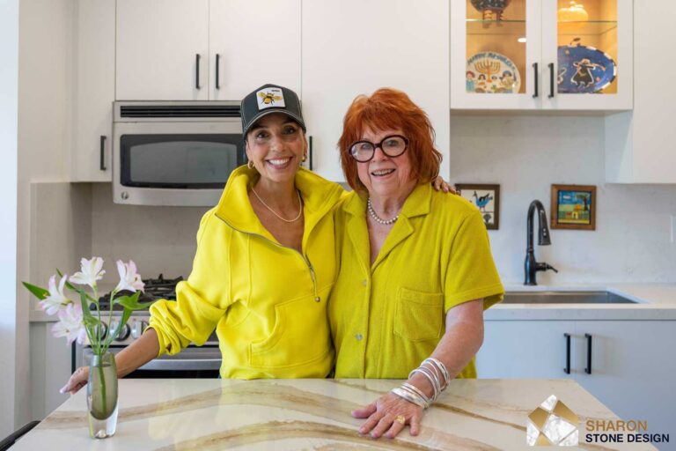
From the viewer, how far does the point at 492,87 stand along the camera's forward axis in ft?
9.61

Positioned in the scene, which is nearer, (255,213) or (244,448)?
(244,448)

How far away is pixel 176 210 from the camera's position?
3.29 metres

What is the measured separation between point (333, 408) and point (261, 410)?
14cm

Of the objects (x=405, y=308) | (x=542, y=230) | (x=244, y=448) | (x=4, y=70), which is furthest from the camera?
(x=542, y=230)

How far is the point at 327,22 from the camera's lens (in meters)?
2.91

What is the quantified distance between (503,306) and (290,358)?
132cm

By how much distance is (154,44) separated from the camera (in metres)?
2.90

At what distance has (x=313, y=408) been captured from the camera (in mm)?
1315

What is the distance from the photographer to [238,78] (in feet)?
9.50

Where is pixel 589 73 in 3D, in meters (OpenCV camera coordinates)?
(1.09, -0.66, 2.94)

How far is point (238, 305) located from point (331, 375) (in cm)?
29

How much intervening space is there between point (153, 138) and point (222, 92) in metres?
0.35

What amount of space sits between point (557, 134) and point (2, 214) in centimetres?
245

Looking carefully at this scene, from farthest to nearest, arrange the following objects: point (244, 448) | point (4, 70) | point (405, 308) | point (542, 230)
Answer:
point (542, 230) → point (4, 70) → point (405, 308) → point (244, 448)

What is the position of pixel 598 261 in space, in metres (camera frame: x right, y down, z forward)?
(1.26, 0.17, 3.29)

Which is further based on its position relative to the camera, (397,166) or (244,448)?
(397,166)

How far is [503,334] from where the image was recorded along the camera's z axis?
8.71 feet

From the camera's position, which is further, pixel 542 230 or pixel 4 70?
pixel 542 230

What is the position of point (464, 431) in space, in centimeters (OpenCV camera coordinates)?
(23, 37, 121)

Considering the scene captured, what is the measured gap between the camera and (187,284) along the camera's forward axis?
5.44ft

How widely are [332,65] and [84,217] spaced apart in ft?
4.46

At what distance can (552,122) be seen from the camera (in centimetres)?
327
